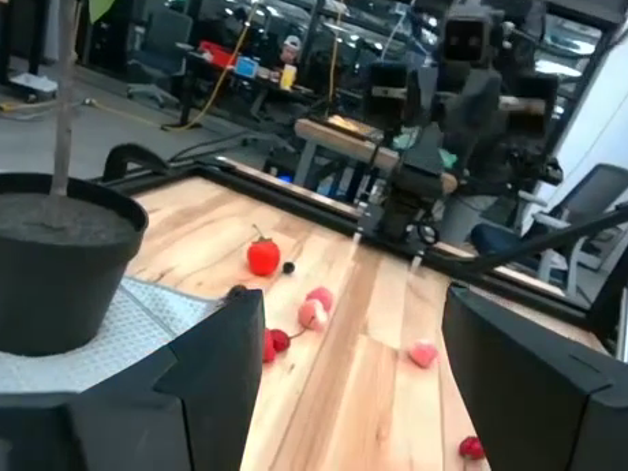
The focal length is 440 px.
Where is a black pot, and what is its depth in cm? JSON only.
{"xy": [41, 258], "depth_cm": 26.3}
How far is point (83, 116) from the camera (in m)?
3.711
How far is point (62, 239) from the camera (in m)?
0.297
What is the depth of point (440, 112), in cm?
43.1
